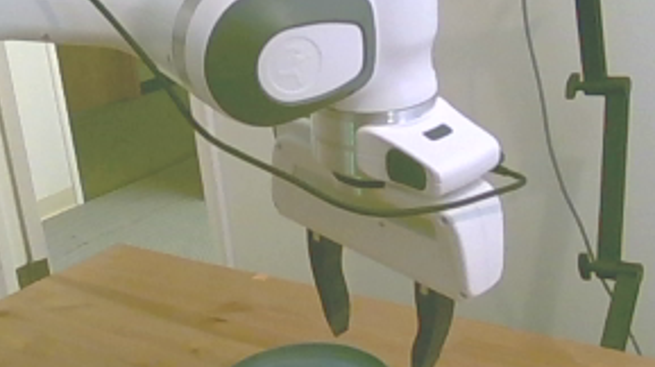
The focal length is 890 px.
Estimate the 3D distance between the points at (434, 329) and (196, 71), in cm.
26.2
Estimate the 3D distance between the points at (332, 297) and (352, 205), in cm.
10.4
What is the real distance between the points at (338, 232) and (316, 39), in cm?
19.9
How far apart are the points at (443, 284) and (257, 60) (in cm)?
20.9
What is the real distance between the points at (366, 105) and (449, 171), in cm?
6.7
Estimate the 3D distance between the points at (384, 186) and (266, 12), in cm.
16.9
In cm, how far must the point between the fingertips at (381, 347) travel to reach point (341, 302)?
4.7
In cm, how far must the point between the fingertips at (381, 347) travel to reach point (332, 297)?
5.4
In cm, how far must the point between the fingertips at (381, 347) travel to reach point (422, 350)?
5.9
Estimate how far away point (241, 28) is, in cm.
49.5
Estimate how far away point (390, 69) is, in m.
0.56
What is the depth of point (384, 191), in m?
0.60
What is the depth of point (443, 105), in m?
0.60
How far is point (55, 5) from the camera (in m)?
0.55
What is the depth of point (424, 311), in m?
0.62
